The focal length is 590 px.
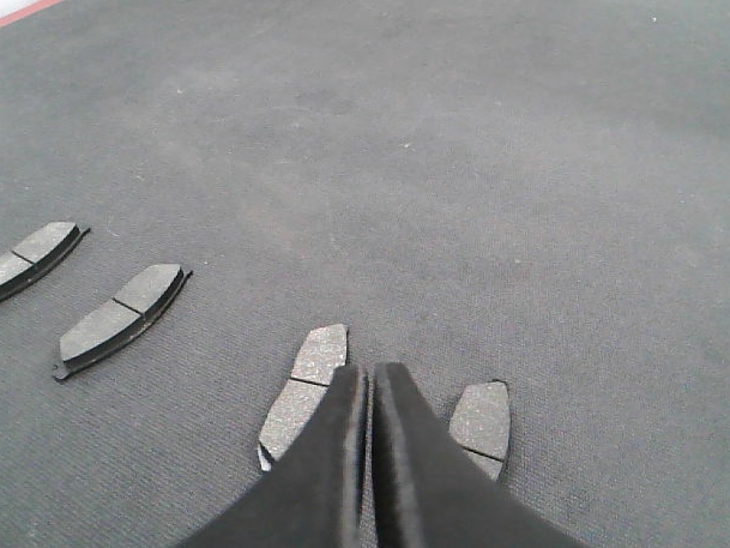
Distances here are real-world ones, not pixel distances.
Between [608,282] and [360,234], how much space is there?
0.618ft

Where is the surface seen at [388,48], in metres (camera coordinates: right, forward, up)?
(0.029, 0.716, 0.275)

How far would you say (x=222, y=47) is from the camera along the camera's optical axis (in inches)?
29.05

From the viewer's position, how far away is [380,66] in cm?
68.3

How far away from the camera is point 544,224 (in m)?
0.473

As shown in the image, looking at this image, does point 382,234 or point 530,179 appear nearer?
point 382,234

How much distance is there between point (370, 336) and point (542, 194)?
208 mm

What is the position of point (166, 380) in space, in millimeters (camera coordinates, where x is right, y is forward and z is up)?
(-127, 383, -68)

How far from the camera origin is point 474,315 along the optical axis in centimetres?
40.8

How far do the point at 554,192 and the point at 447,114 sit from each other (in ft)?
0.511

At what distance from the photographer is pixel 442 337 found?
39.7 cm

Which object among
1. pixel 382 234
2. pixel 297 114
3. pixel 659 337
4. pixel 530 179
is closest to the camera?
pixel 659 337

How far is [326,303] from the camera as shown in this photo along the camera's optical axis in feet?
1.387

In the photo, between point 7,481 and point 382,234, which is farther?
point 382,234

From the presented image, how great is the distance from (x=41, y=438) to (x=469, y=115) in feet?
1.512

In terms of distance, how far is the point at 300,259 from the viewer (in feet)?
1.498

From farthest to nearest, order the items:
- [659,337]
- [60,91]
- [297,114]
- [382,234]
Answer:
[60,91]
[297,114]
[382,234]
[659,337]

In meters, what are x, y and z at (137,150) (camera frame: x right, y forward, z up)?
(-0.220, 0.576, 0.120)

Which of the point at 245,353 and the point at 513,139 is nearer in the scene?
the point at 245,353

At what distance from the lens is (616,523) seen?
30.6cm

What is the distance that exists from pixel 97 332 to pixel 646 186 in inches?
17.48

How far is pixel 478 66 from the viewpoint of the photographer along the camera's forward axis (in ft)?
2.210

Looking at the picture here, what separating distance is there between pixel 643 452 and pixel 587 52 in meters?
0.517
